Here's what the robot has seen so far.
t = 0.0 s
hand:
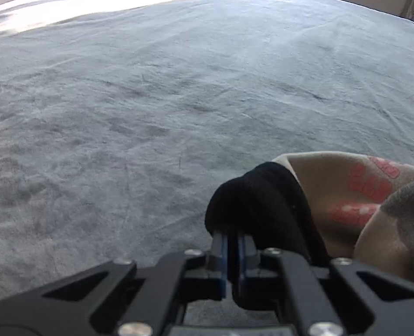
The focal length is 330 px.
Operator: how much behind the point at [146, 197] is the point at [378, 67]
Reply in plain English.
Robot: Approximately 30.2 centimetres.
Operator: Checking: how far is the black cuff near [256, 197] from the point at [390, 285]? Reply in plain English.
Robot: About 8.6 centimetres.
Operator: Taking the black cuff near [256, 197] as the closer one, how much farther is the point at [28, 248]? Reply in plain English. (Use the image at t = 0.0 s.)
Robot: The point at [28, 248] sits 5.3 centimetres further back.
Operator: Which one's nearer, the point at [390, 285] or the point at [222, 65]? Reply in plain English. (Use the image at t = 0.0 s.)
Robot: Going with the point at [390, 285].
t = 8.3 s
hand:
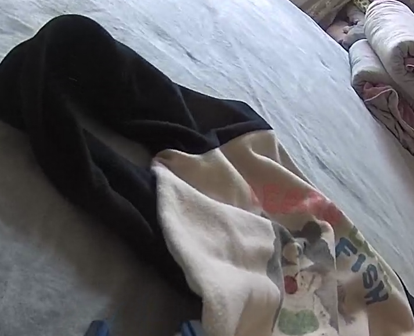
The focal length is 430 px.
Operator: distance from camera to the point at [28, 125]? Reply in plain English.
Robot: Estimated at 22.8 centimetres.
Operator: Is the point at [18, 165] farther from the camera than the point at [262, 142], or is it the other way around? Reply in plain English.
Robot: The point at [262, 142] is more distant.
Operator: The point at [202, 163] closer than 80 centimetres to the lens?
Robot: Yes.
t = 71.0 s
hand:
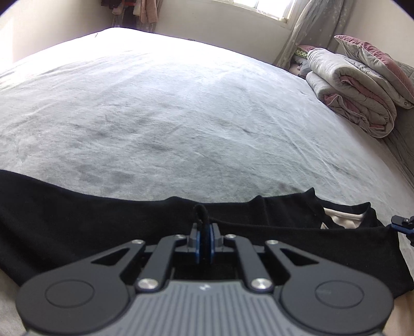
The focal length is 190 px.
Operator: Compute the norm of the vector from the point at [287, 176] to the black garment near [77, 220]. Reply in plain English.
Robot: My estimate is 27.2 centimetres.
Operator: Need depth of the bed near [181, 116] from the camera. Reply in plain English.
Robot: Roughly 30.5 centimetres.
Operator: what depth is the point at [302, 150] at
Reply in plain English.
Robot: It's roughly 34.2 centimetres from the lens.
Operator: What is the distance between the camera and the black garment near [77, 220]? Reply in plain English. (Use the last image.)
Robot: About 14.6 centimetres.
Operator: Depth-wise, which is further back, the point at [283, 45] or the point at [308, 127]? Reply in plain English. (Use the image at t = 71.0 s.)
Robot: The point at [283, 45] is further.
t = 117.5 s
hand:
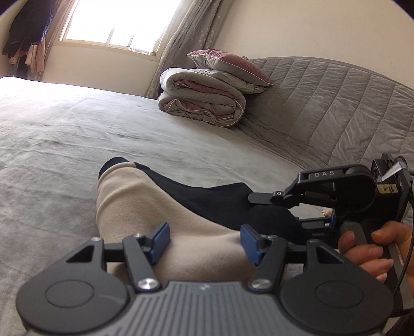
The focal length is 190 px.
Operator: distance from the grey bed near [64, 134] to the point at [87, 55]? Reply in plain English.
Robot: About 226.1 centimetres, straight-line.
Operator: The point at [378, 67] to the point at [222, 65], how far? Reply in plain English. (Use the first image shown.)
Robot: They're about 33.2 centimetres apart.
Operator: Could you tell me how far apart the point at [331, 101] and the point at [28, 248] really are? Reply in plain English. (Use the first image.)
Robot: approx 39.3 centimetres
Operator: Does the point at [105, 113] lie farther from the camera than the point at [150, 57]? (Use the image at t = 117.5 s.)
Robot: No.
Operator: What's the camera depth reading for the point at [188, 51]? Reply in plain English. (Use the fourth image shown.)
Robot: Depth: 205.8 centimetres.
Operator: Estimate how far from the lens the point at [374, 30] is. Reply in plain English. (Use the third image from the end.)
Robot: Somewhere near 123.4 centimetres.
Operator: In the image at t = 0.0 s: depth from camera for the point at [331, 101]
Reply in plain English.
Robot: Its depth is about 41.2 centimetres.
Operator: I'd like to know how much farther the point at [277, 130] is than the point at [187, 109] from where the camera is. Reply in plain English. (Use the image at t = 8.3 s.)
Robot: Depth difference is 16.6 centimetres.
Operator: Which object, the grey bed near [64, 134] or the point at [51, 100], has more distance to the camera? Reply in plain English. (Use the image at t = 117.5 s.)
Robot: It's the point at [51, 100].
